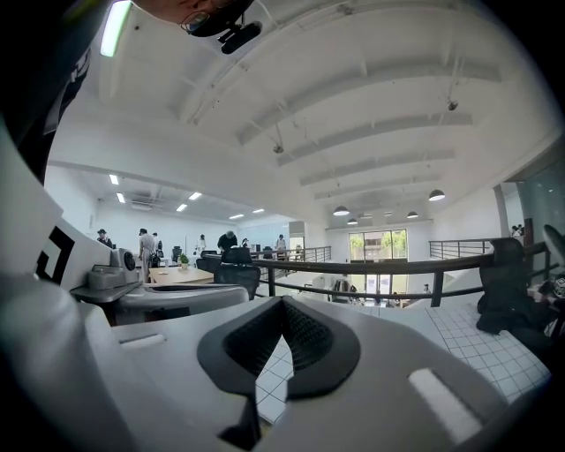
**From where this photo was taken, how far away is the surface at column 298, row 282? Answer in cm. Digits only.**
445

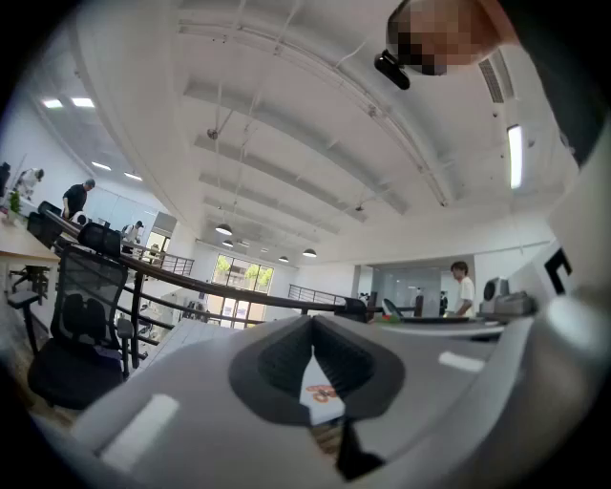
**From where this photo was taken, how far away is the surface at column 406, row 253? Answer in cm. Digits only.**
392

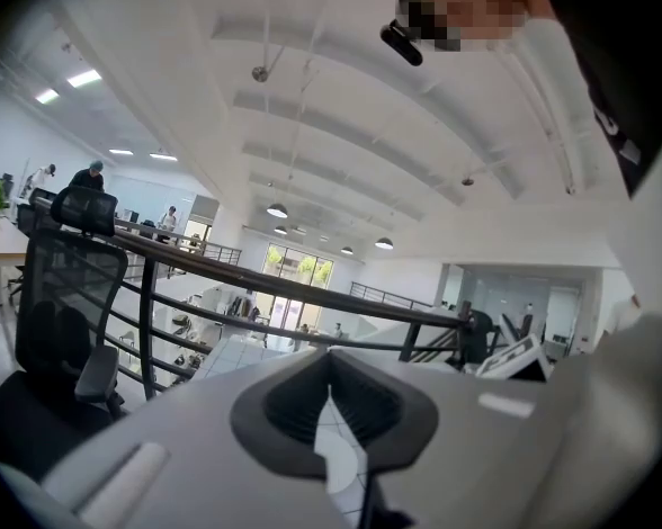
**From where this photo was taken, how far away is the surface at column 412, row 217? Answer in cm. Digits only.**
492

